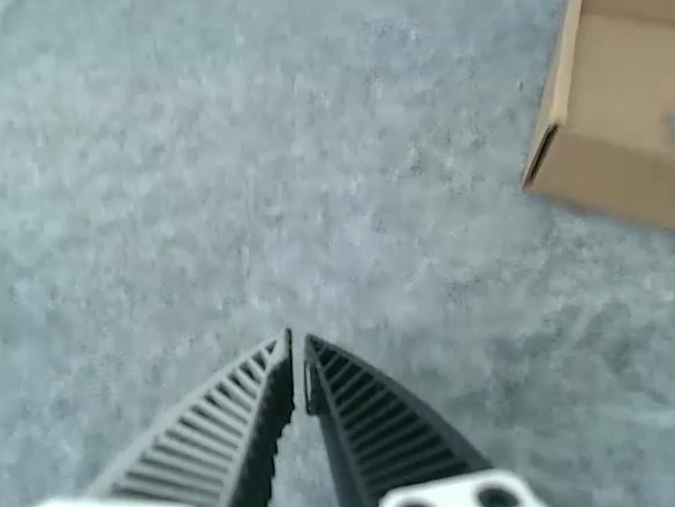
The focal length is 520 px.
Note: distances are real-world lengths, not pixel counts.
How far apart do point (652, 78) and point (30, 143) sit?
319 mm

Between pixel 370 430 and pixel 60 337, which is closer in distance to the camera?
pixel 370 430

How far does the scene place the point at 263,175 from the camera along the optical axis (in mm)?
234

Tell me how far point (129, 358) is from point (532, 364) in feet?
0.492

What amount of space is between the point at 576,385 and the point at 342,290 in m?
0.093

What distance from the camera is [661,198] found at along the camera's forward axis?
0.208 metres

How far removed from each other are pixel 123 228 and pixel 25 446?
9.0 cm

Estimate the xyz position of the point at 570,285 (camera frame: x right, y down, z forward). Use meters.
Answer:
(0.093, 0.013, 0.205)

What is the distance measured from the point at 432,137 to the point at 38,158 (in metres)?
0.183

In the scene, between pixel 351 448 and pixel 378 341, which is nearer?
pixel 351 448

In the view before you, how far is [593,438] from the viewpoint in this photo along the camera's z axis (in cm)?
17.7

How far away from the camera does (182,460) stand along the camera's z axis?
8.5cm

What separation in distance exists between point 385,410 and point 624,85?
0.259 m

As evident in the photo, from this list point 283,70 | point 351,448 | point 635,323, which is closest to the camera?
point 351,448

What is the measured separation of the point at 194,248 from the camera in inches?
8.55

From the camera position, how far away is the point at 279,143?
24.3 cm

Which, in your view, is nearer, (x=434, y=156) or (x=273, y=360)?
(x=273, y=360)

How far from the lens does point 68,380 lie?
0.635 feet

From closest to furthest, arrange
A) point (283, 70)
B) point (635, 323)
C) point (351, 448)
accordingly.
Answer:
point (351, 448) < point (635, 323) < point (283, 70)

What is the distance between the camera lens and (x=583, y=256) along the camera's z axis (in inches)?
8.33

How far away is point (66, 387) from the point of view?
19.2cm

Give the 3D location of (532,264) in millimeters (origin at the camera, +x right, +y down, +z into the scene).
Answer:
(79, 4, 210)

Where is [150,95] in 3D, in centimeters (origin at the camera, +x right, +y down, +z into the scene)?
(-9.3, -7.9, 26.3)
